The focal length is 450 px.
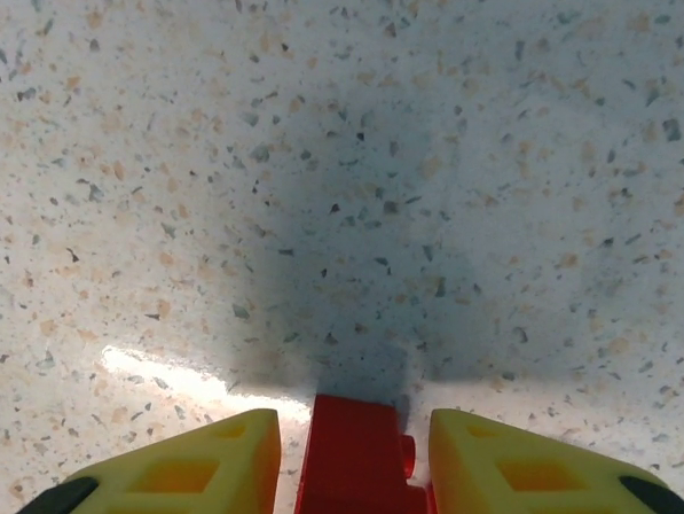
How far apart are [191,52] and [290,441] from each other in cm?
8.9

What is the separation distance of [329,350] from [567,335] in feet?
0.179

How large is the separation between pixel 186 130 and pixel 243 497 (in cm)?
6.9

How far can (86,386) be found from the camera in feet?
0.350

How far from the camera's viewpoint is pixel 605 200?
93mm

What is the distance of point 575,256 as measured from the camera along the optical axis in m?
0.097

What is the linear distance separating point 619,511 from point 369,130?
0.243 ft

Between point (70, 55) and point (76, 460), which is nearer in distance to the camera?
point (70, 55)

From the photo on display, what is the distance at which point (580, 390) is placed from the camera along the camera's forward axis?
10.4cm

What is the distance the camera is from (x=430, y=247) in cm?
9.7

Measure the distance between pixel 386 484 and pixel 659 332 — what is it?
0.235ft

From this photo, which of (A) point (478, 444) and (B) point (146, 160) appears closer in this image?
(A) point (478, 444)

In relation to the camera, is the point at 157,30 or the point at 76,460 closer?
the point at 157,30

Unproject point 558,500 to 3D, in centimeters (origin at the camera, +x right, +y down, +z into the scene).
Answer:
(2.8, 3.2, 5.7)

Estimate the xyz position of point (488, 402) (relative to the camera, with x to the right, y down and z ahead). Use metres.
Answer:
(0.035, 0.035, 0.106)

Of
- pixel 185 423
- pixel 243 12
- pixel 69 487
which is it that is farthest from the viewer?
pixel 185 423

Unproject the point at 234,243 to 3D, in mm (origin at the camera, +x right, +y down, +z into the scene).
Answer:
(-23, -3, 97)

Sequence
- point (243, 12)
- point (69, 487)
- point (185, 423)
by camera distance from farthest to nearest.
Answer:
1. point (185, 423)
2. point (243, 12)
3. point (69, 487)

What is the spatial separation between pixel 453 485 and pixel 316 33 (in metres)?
0.086

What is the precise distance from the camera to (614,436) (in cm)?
10.7

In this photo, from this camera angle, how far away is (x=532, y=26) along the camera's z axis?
8.6cm

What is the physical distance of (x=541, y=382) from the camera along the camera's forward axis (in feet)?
0.342

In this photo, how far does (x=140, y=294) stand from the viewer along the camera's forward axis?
0.101m
